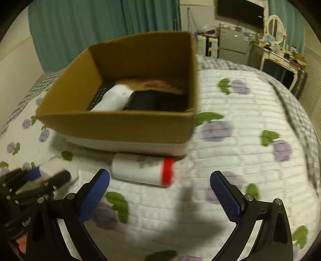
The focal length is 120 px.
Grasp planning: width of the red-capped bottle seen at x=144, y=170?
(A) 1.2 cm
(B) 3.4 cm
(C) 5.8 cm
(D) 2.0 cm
B
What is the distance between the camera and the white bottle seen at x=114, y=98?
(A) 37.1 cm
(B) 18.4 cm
B
